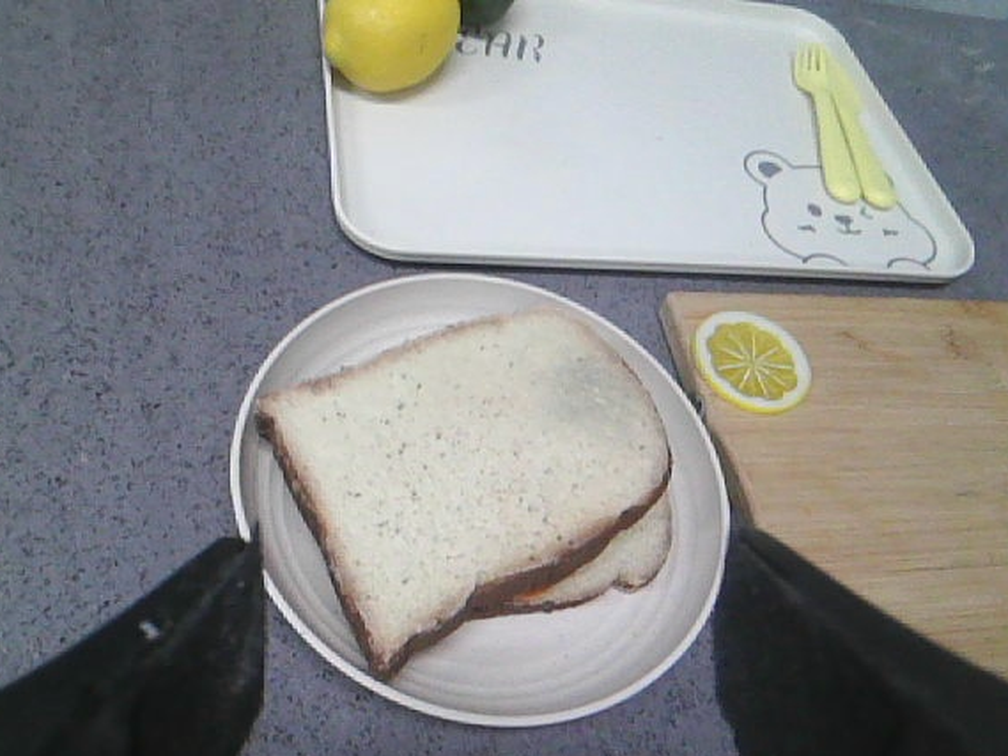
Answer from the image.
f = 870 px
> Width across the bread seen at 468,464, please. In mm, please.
Just about 138 mm.
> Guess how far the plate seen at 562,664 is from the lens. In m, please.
About 0.323 m from the camera.
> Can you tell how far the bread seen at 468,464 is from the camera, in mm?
It's about 314 mm away.
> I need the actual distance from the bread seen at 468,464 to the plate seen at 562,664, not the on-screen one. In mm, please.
They're about 83 mm apart.
